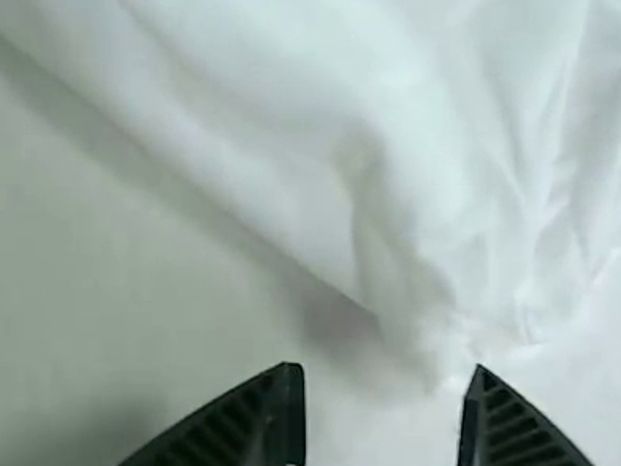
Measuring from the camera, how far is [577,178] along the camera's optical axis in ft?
0.577

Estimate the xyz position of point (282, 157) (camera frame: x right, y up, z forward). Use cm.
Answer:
(-0.6, 1.7, 16.1)

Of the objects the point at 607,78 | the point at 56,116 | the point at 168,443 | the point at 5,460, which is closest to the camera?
the point at 168,443

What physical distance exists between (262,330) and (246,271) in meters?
0.013

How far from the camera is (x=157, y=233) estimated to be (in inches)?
6.10

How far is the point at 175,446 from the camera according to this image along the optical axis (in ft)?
0.343

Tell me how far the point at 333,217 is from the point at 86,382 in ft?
0.201

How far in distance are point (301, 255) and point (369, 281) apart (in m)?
0.017

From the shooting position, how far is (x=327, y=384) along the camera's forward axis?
0.498 ft

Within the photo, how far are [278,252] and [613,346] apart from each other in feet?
0.273

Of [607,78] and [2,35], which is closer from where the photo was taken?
[2,35]

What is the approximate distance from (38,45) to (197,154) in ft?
0.133

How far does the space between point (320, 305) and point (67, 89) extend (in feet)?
0.236

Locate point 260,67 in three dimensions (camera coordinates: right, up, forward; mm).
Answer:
(-11, 38, 170)

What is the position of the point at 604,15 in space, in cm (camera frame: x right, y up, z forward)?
(7.9, 5.8, 19.4)

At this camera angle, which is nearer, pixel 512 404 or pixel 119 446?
pixel 512 404

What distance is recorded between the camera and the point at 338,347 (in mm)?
154

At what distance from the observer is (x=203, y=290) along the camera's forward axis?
153 millimetres

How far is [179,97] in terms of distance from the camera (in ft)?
0.538

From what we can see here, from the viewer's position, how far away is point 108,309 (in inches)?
5.85

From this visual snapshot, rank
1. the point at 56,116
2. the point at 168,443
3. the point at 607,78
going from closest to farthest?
the point at 168,443
the point at 56,116
the point at 607,78

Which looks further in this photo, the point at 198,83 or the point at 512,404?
the point at 198,83

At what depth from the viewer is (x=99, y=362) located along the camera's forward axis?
14.5 centimetres
